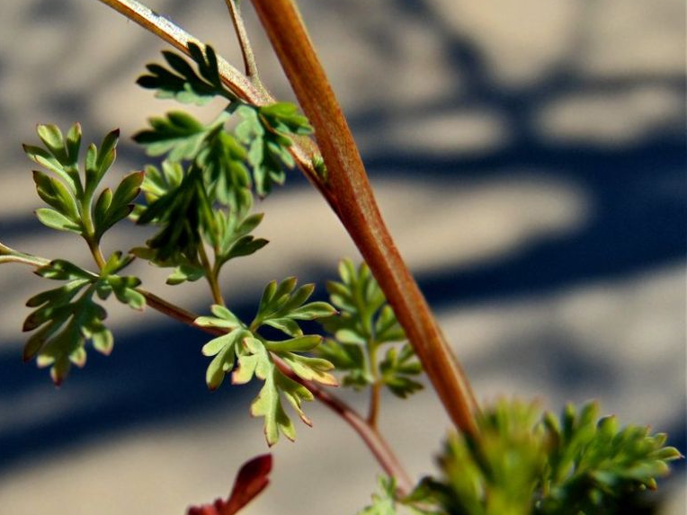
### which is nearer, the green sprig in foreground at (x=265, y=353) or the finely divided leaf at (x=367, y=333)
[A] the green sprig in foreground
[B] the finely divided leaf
[A]

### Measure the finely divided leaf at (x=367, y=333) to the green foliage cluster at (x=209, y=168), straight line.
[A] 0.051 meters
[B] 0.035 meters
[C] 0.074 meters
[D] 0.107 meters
[A]

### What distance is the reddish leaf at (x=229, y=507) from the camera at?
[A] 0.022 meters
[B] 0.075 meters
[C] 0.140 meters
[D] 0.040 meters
[C]

